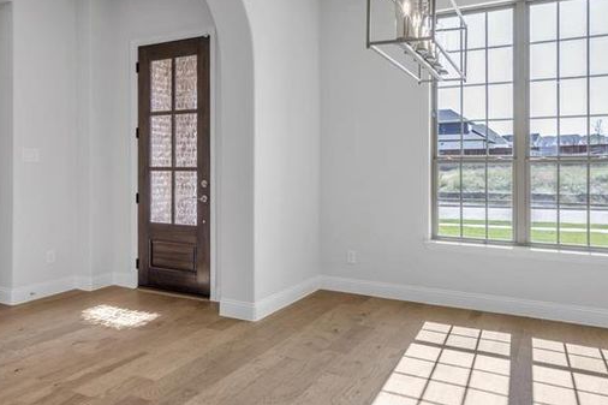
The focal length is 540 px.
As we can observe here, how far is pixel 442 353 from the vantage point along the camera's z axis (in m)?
3.64

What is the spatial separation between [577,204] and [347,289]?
2.09 metres

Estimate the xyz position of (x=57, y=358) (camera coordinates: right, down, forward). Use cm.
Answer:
(-157, 98, 343)

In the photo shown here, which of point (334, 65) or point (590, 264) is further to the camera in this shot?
point (334, 65)

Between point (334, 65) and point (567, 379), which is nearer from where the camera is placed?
point (567, 379)

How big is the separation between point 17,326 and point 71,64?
8.26 ft

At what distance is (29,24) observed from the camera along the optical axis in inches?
183

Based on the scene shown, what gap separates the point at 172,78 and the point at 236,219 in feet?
5.42

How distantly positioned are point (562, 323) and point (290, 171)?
2.46 meters

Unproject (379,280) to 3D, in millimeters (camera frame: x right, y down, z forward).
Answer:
(682, 706, 5078)

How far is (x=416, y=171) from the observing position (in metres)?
4.83

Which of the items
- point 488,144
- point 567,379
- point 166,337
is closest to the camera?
point 567,379

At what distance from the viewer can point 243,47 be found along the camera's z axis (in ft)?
13.6

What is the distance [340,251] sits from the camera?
17.2 feet

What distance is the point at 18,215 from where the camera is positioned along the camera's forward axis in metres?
4.67

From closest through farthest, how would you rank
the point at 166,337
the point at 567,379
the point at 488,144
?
the point at 567,379, the point at 166,337, the point at 488,144

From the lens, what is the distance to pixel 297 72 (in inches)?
190

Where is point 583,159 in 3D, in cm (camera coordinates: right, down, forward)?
(217, -35, 430)

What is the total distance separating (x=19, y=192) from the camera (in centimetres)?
466

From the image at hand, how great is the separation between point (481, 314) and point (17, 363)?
343 centimetres

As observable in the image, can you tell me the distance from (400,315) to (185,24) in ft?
10.6

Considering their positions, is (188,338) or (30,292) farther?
(30,292)

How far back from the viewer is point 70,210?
518cm
